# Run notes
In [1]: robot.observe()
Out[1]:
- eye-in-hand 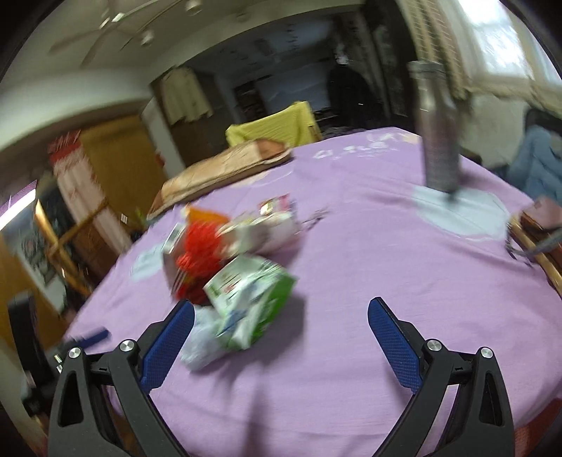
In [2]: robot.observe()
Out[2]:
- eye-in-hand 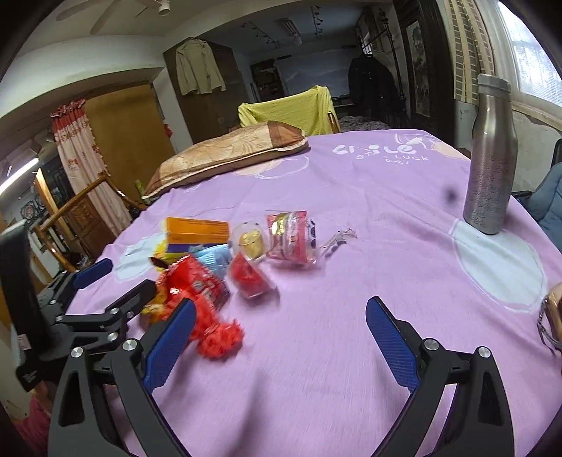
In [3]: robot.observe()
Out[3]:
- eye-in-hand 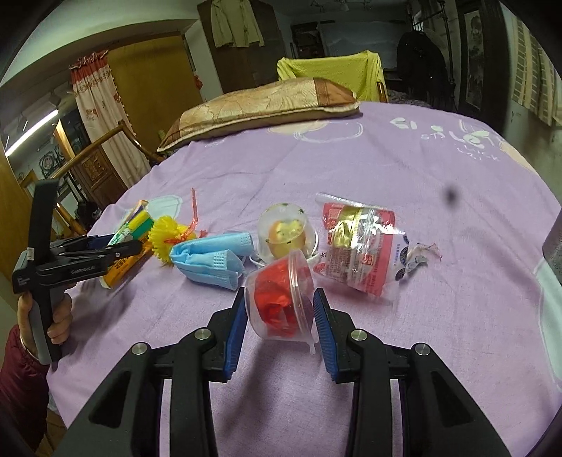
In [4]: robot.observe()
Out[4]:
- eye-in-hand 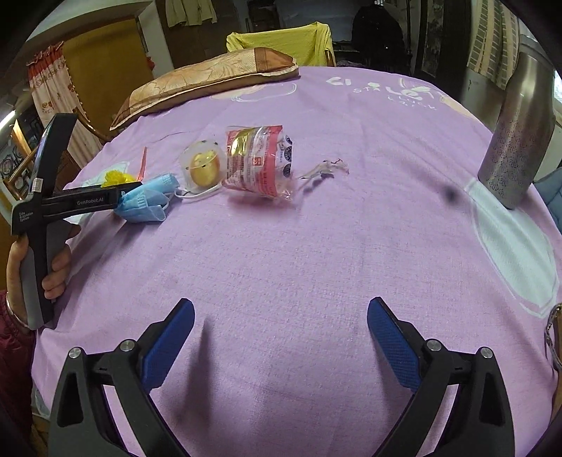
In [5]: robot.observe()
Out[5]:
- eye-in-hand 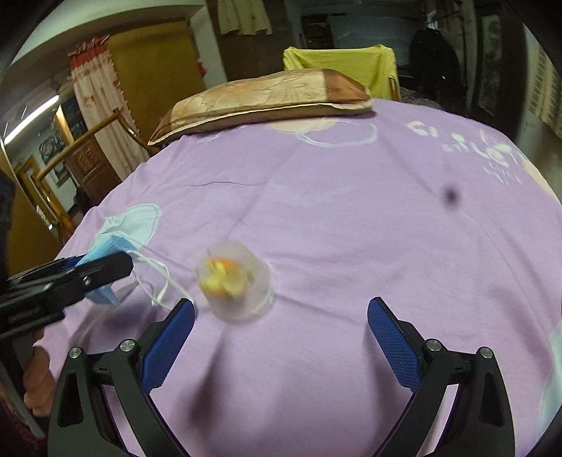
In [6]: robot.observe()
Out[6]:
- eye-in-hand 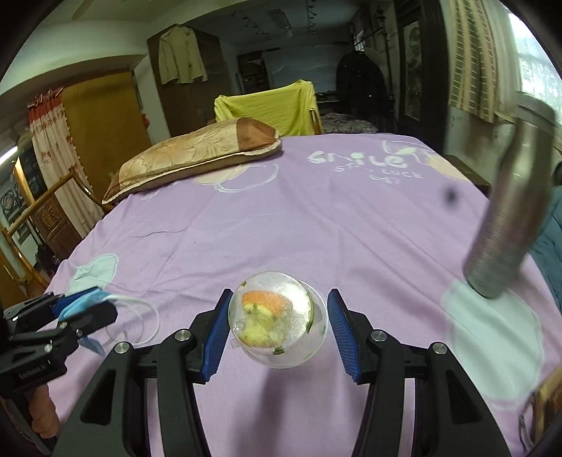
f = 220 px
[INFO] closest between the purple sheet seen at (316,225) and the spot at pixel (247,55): purple sheet seen at (316,225)
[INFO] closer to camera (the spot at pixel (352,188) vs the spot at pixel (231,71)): spot at pixel (352,188)
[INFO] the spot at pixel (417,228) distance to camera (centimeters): 25.3
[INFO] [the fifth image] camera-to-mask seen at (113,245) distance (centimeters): 11.7
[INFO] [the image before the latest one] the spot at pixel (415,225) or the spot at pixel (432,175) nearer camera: spot at pixel (415,225)
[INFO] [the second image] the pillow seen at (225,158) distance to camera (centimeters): 63.7
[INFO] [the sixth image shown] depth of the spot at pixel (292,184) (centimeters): 40.1
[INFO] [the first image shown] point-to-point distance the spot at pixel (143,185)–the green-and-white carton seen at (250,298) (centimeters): 255.4
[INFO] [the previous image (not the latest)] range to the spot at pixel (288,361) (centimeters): 12.4
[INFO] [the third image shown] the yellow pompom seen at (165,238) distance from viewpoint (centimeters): 19.3
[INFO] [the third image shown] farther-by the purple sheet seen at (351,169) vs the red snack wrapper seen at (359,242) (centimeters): 15.2
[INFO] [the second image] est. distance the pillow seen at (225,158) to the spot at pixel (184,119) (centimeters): 214.3
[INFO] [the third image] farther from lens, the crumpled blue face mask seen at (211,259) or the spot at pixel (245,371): crumpled blue face mask seen at (211,259)
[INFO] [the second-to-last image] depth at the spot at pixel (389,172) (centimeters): 23.9
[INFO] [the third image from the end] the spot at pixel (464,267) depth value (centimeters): 12.1
